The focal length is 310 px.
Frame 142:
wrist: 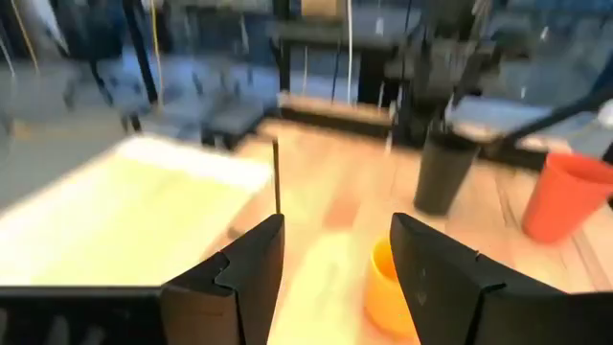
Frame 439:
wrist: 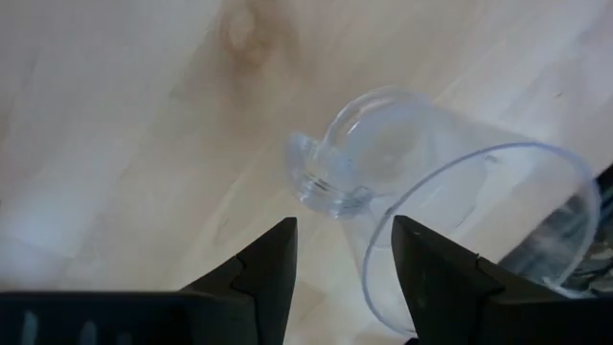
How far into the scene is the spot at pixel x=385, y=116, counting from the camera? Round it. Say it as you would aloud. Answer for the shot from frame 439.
Seventeen centimetres.

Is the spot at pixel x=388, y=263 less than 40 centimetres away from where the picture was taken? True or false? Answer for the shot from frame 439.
True.

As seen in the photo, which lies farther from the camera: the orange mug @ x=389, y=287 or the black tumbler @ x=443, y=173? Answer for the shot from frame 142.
The black tumbler.

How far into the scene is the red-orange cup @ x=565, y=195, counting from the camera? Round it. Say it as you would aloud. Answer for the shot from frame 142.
Forty-three centimetres.

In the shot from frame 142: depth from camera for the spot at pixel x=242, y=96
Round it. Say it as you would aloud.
Three hundred thirty centimetres.

